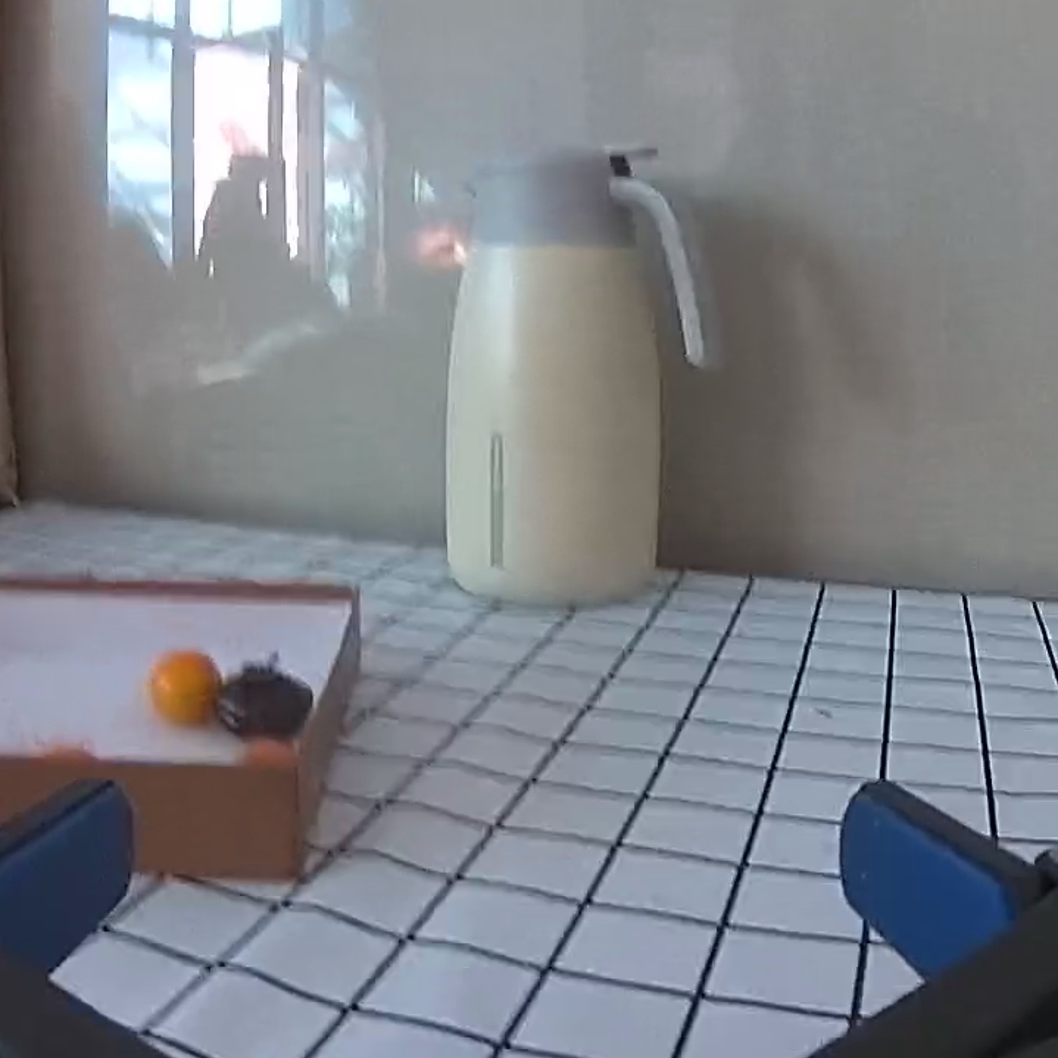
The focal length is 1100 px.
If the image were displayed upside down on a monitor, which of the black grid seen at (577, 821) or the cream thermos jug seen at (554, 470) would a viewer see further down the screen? the cream thermos jug
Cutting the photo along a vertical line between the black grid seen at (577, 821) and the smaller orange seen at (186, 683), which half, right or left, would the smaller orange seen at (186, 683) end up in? left
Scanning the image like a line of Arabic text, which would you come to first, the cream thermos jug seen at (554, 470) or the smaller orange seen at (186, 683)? the cream thermos jug
